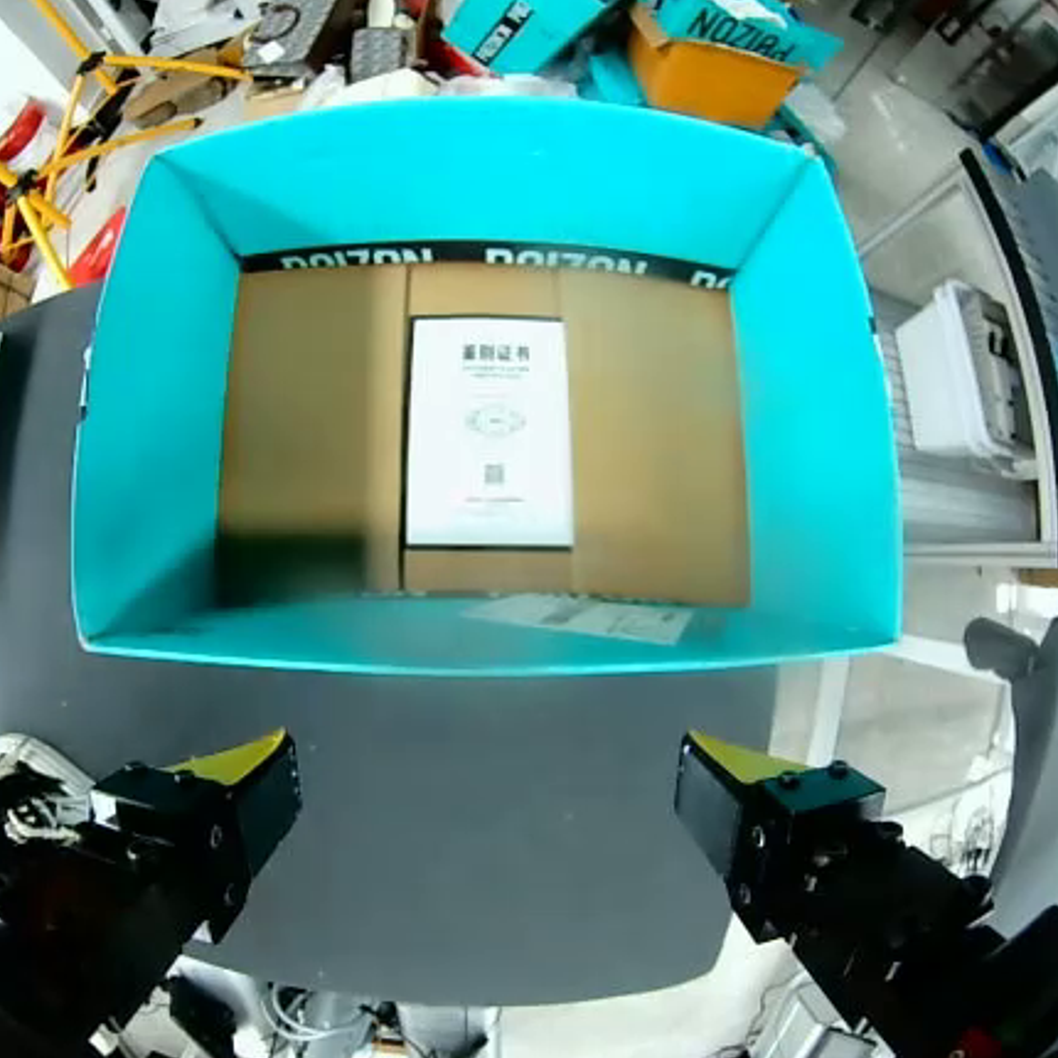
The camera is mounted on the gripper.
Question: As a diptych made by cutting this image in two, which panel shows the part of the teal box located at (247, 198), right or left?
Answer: left

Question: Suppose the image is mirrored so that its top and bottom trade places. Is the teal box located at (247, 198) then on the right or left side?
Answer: left

